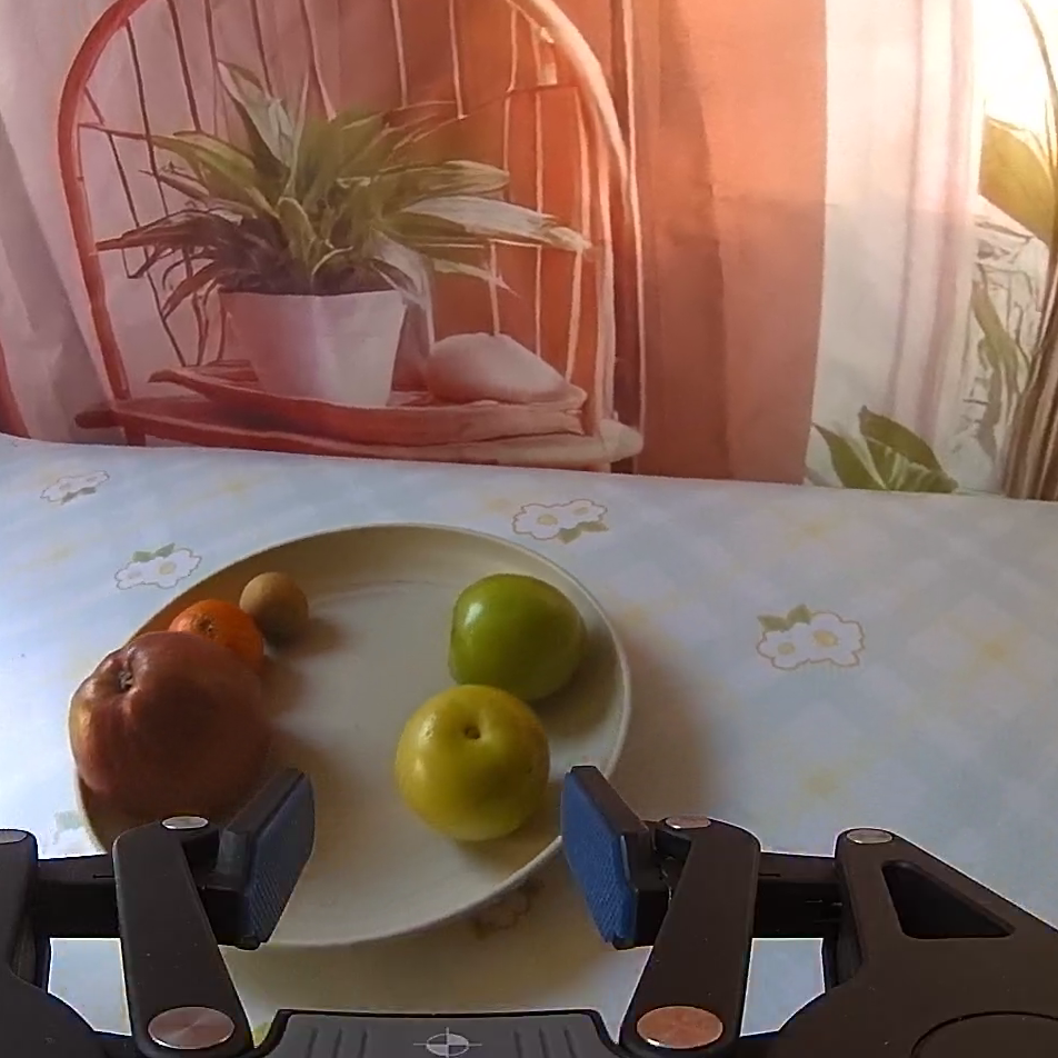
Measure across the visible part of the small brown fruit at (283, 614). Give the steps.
Actual span ≈ 3.0 cm
Opposite edges: (253, 578), (300, 634)
Span in pixels = √((300 − 253)² + (634 − 578)²) = 73 px
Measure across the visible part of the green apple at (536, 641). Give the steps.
Actual span ≈ 4.8 cm
Opposite edges: (451, 618), (586, 655)
Span in pixels = √((586 − 451)² + (655 − 618)²) = 140 px
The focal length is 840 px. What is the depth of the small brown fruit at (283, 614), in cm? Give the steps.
Depth = focal length × actual span / span in pixels = 840 × 3.0 / 73 = 34.5 cm
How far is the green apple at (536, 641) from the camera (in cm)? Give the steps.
Depth = focal length × actual span / span in pixels = 840 × 4.8 / 140 = 28.8 cm
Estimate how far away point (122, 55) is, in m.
0.436
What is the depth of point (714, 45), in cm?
35.0
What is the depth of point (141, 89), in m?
0.451
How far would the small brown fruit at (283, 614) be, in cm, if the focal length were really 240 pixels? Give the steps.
Depth = focal length × actual span / span in pixels = 240 × 3.0 / 73 = 9.9 cm
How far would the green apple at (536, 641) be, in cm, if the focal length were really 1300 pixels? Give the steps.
Depth = focal length × actual span / span in pixels = 1300 × 4.8 / 140 = 44.6 cm
